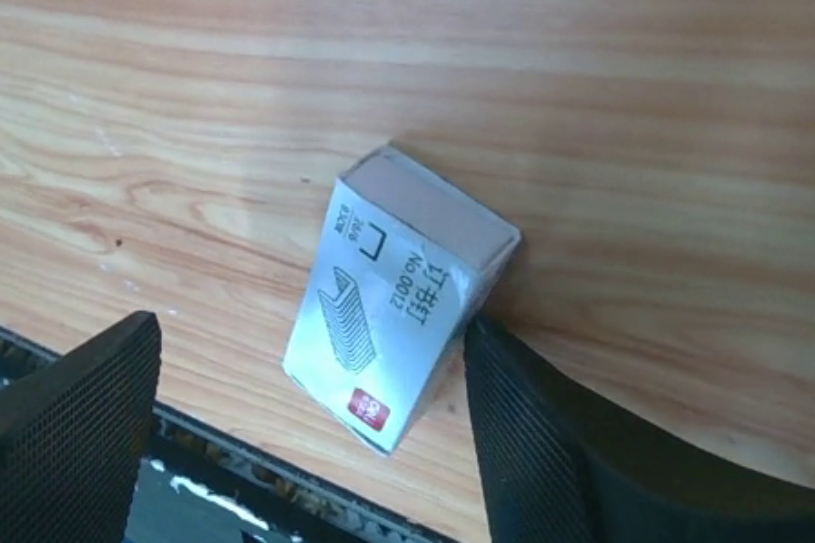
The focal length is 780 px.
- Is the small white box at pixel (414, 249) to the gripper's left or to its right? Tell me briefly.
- right
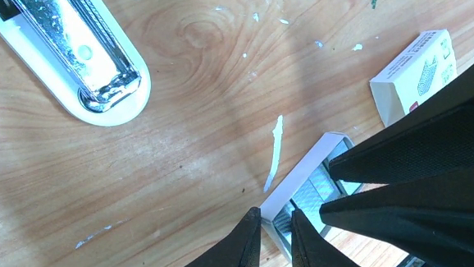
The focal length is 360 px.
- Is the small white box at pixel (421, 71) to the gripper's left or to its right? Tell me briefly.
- right
